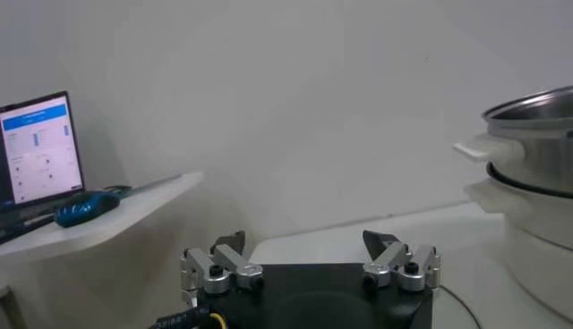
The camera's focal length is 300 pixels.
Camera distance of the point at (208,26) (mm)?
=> The distance between the lens and the point at (208,26) is 663 mm.
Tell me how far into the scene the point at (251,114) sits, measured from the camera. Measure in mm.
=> The point at (251,114) is at a depth of 685 mm.
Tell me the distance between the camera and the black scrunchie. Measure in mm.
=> The camera can't see the black scrunchie from here.
